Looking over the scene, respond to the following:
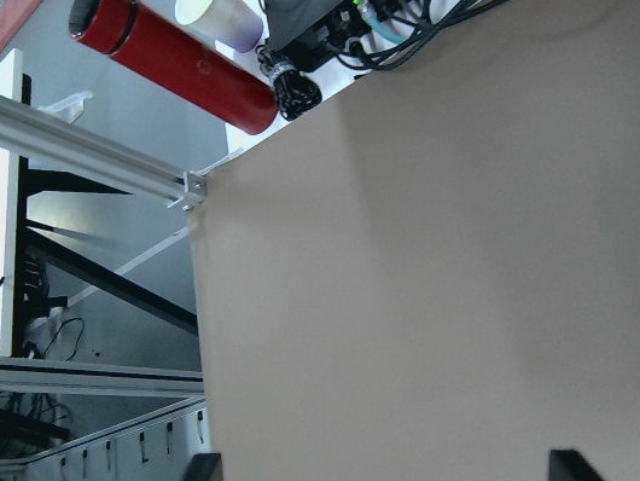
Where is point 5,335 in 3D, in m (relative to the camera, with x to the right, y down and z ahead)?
(-0.600, 0.181, 1.086)

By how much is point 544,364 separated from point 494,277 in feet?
0.23

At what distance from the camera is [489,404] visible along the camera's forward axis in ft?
1.24

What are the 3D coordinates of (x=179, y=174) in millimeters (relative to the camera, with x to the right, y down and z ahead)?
(-168, -78, 681)

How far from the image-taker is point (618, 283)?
1.113ft

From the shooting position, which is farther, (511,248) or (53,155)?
(53,155)

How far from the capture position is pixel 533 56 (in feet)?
1.39

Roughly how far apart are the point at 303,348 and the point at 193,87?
0.33m

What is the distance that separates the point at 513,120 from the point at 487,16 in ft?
0.34

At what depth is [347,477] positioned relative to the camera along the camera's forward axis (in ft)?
1.47

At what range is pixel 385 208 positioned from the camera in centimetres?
47.9

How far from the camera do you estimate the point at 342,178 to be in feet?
1.73

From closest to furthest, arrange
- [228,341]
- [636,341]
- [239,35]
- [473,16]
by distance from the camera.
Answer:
[636,341], [473,16], [228,341], [239,35]

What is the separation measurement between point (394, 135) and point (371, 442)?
0.26 metres

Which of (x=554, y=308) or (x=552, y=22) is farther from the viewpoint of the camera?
(x=552, y=22)

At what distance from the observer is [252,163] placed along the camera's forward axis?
0.64 m

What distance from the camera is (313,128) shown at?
58.2 centimetres
